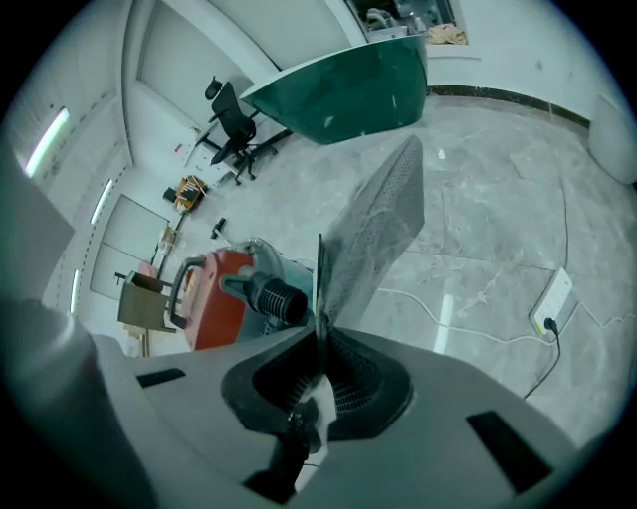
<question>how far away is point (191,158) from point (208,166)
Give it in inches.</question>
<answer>12.1 inches</answer>
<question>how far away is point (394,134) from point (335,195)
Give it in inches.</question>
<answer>22.5 inches</answer>
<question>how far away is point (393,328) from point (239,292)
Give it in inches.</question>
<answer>18.0 inches</answer>
